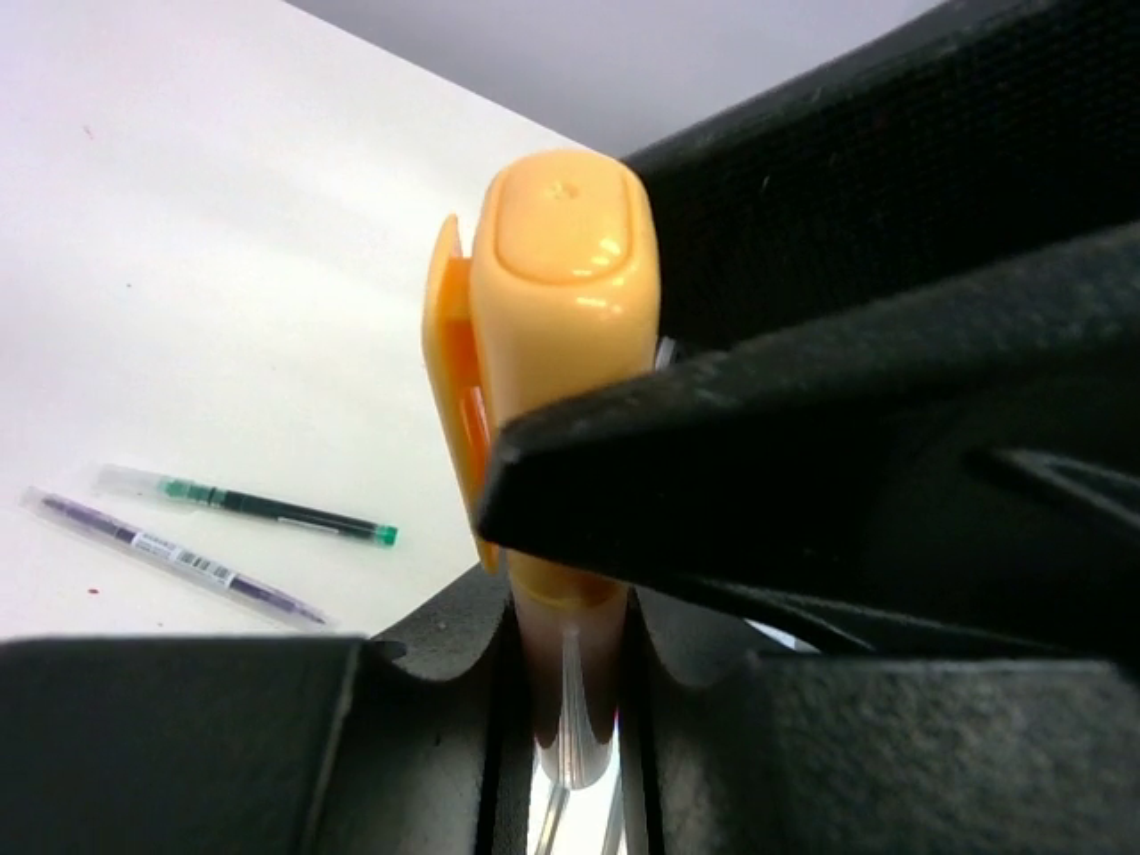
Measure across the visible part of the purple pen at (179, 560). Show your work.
Real size ≈ 14.8 cm
Edges: (29, 495), (326, 624)
Apparent size = √((326 − 29)² + (624 − 495)²) = 324 px
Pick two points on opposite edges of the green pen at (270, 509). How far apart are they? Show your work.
Real size ≈ 14.5 cm
Edges: (100, 475), (396, 535)
Apparent size = √((396 − 100)² + (535 − 475)²) = 302 px
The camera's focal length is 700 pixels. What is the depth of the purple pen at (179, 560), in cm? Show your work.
Depth = focal length × real size / apparent size = 700 × 14.8 / 324 = 32.0 cm
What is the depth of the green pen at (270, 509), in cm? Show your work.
Depth = focal length × real size / apparent size = 700 × 14.5 / 302 = 33.6 cm
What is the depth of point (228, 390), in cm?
38.7
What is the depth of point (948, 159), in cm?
6.7
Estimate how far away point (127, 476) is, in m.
0.339
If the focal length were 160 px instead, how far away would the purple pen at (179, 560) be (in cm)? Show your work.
Depth = focal length × real size / apparent size = 160 × 14.8 / 324 = 7.3 cm
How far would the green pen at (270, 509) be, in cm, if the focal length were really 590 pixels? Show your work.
Depth = focal length × real size / apparent size = 590 × 14.5 / 302 = 28.3 cm
